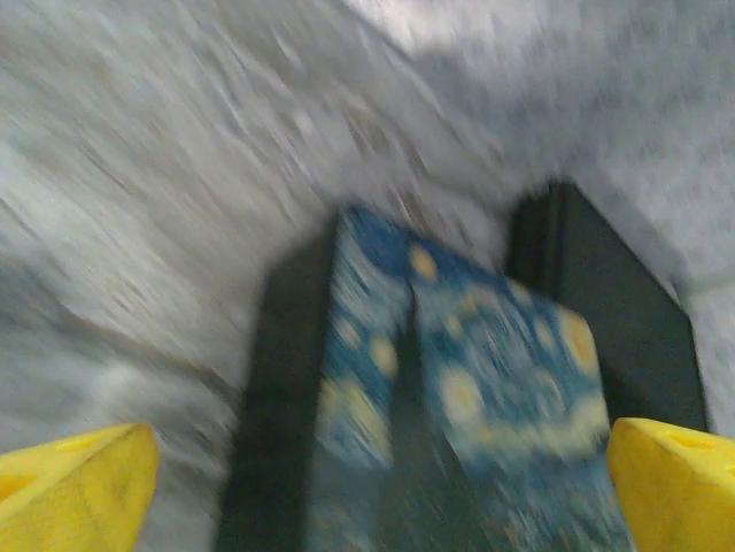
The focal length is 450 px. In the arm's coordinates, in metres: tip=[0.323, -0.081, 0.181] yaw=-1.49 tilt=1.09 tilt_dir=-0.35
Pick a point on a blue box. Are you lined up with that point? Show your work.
Blue box: pixel (459, 403)
Going straight down, the gripper lands at: (153, 482)
Offset right in the image ≈ 0.119 m
Offset up in the image ≈ 0.040 m
Image right, in the arm's axes = (cos(yaw), sin(yaw)) = (cos(-1.49), sin(-1.49)) = (0.081, -0.997)
Image up, in the arm's axes = (-sin(yaw), cos(yaw)) = (0.997, 0.081)
Move = offset right * image right + offset up * image up = 0.119 * (0.081, -0.997) + 0.040 * (0.997, 0.081) = (0.050, -0.115) m
Target = tip + move = (0.323, -0.081) + (0.050, -0.115) = (0.373, -0.196) m
Length of the move = sqrt(0.050^2 + (-0.115)^2) = 0.125 m
Lined up (within 0.02 m)? 0.125 >= 0.02, so no
